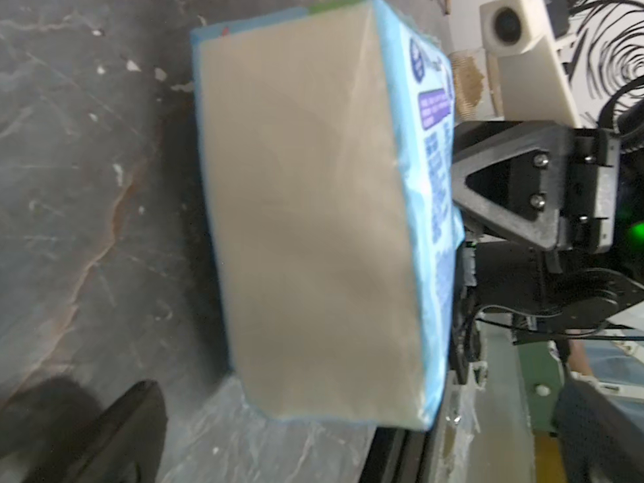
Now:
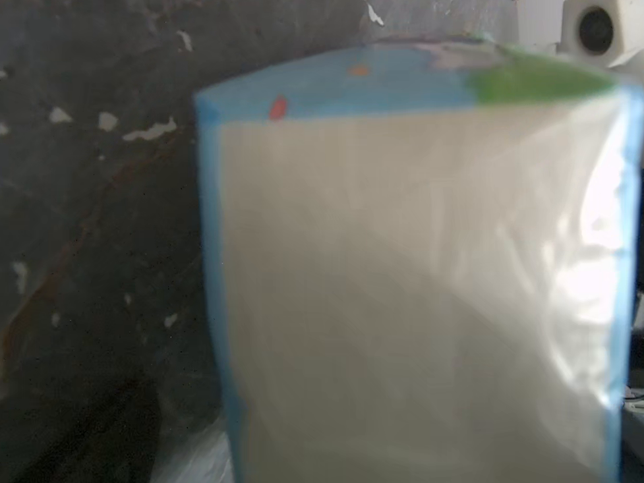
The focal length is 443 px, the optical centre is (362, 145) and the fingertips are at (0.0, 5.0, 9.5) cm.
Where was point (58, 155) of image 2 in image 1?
[134, 94]
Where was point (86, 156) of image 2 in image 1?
[150, 97]
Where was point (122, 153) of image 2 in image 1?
[171, 99]
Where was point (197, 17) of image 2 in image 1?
[208, 6]
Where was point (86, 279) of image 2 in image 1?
[157, 185]
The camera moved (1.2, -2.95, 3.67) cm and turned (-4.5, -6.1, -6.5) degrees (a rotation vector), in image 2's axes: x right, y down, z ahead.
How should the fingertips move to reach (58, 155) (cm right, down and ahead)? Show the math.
Same point in image 1: (134, 94)
Lens distortion: small
Corrected for the turn = (134, 94) rotated by (4.5, 6.1, 6.5) degrees = (197, 39)
Shift in x = 197 - 58 = 139 px
Pixels from centre = 197 - 362 = -165 px
Depth = (focal length * move right - pixels from centre * move ahead) / shift = (443 * 1.2 - (-165) * 3.67) / 139 = (531.6 - (-605.55)) / 139 = 1137.15 / 139 = 8.2 cm
Right of the camera = (x - centre x) * depth / focal length = (58 - 362) * 8.2 / 443 = -5.6 cm
Down from the camera = (y - centre y) * depth / focal length = (155 - 145) * 8.2 / 443 = 0.2 cm
Offset = (right, down, depth) - fingertips = (-5.6, 0.2, 8.2) - (0.0, 5.0, 9.5) = (-5.6, -4.8, -1.3) cm
Would closing now pinch that exact spot? no
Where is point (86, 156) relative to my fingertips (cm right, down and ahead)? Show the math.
Same point in image 1: (150, 97)
Lens distortion: small
Corrected for the turn = (150, 97) rotated by (4.5, 6.1, 6.5) degrees = (211, 44)
Shift in x = 211 - 86 = 125 px
Pixels from centre = 211 - 362 = -151 px
Depth = (focal length * move right - pixels from centre * move ahead) / shift = (443 * 1.2 - (-151) * 3.67) / 125 = (531.6 - (-554.17)) / 125 = 1085.77 / 125 = 8.7 cm
Right of the camera = (x - centre x) * depth / focal length = (86 - 362) * 8.7 / 443 = -5.4 cm
Down from the camera = (y - centre y) * depth / focal length = (156 - 145) * 8.7 / 443 = 0.2 cm
Offset = (right, down, depth) - fingertips = (-5.4, 0.2, 8.7) - (0.0, 5.0, 9.5) = (-5.4, -4.8, -0.8) cm
Would closing now pinch that exact spot? no
